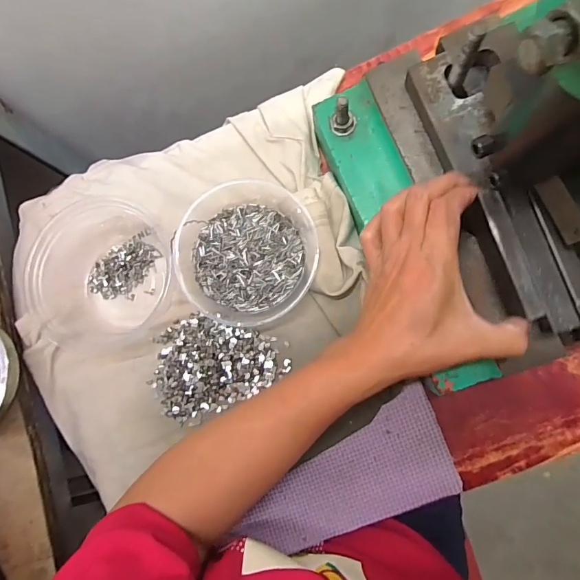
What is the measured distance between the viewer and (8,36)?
41.3cm

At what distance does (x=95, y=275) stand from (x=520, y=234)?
1.212 ft

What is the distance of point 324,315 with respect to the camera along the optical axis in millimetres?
350

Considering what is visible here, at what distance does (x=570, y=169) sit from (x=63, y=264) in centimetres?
40.5

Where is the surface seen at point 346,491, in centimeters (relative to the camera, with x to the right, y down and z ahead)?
(4.9, 17.5, 34.8)

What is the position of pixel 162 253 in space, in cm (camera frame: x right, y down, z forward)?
(-12.6, -3.6, 39.4)

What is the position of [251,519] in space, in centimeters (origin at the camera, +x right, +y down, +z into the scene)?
(-3.5, 20.5, 35.6)

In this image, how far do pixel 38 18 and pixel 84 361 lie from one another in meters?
0.361

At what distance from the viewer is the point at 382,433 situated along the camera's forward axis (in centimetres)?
34.7

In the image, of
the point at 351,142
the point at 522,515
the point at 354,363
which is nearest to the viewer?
the point at 354,363

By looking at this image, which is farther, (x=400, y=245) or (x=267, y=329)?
(x=267, y=329)

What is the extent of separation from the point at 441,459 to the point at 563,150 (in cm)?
25.3

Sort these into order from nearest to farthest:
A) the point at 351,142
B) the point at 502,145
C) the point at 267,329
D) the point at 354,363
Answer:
the point at 502,145 < the point at 354,363 < the point at 351,142 < the point at 267,329

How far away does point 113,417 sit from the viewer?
0.381 metres

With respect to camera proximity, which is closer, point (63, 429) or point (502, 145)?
point (502, 145)

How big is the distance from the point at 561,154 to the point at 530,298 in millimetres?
84

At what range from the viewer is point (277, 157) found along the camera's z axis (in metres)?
0.385

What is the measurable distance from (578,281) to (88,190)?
437 millimetres

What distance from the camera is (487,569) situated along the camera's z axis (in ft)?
3.113

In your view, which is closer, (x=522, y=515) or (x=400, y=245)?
(x=400, y=245)

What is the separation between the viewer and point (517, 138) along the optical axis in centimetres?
21.8

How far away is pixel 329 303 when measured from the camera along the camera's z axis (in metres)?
0.346

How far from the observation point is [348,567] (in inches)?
12.36
